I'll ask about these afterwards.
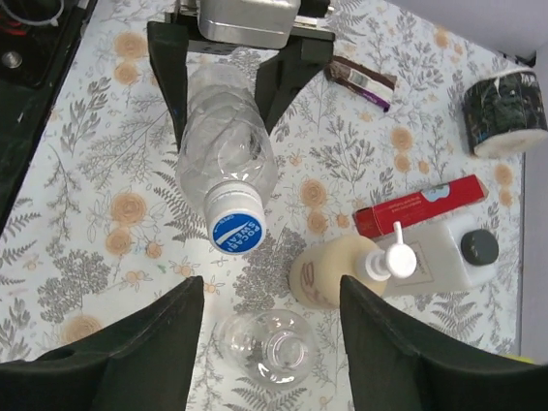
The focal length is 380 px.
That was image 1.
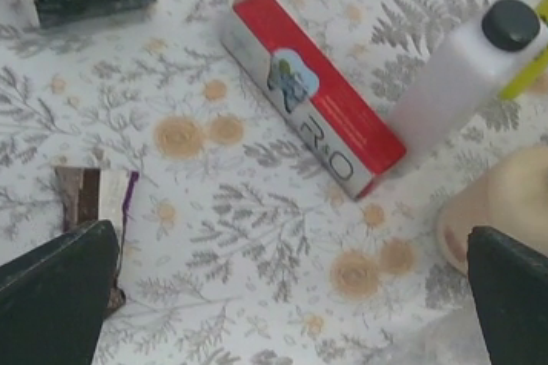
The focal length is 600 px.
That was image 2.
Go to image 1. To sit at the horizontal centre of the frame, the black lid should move left.
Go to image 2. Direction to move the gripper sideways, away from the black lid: left.
